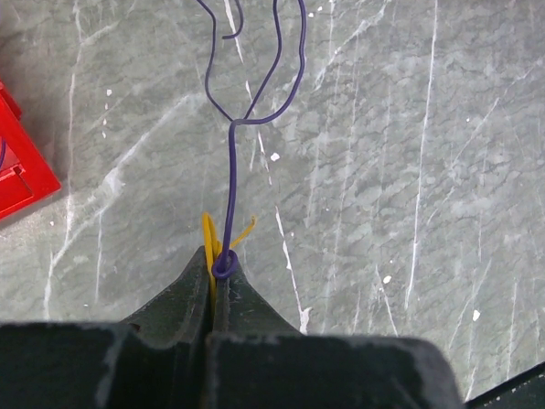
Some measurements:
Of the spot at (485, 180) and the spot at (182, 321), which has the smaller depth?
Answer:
Closer: the spot at (182, 321)
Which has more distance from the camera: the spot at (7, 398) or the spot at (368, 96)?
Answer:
It would be the spot at (368, 96).
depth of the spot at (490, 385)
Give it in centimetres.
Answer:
Roughly 38.5 cm from the viewpoint.
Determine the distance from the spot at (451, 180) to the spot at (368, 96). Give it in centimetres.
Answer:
Straight line: 11.3 cm.
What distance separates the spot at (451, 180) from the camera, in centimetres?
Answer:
Close to 37.6 cm.
